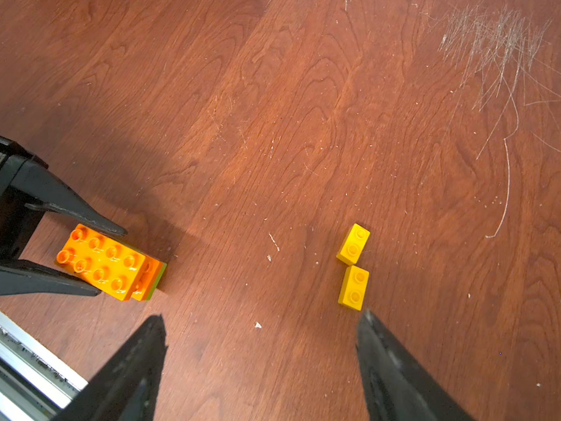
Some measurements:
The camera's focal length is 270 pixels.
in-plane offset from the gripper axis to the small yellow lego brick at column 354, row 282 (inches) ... right by 3.1 / down by 3.8
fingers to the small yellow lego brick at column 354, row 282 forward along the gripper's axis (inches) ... 4.4
